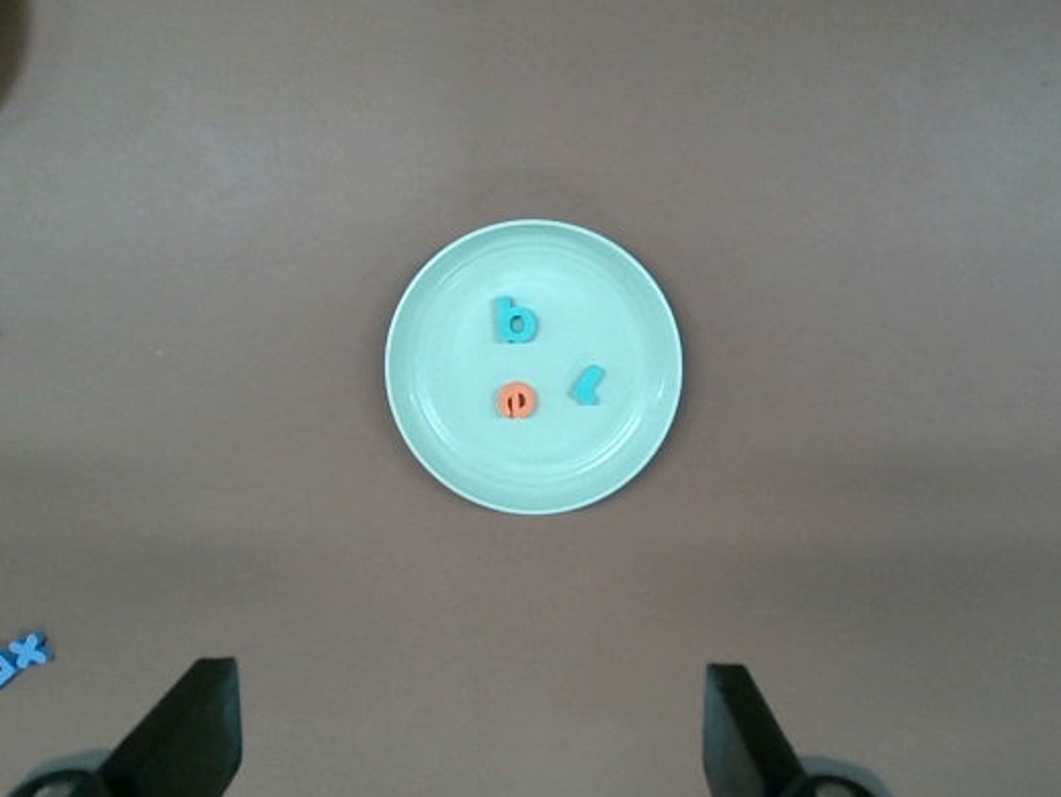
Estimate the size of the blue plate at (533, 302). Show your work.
True size ≈ 19.8 cm
Edge pixels: (386, 366), (681, 366)
Size in pixels = 681 - 386 = 295 px
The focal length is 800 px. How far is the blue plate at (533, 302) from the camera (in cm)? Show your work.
Distance from the camera = focal length × true size / size in pixels = 800 × 19.8 / 295 = 53.7 cm
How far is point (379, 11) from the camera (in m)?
0.527
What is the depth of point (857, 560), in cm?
55.7
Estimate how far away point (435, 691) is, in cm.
59.1
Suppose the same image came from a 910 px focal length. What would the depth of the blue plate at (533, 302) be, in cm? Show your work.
Distance from the camera = focal length × true size / size in pixels = 910 × 19.8 / 295 = 61.1 cm
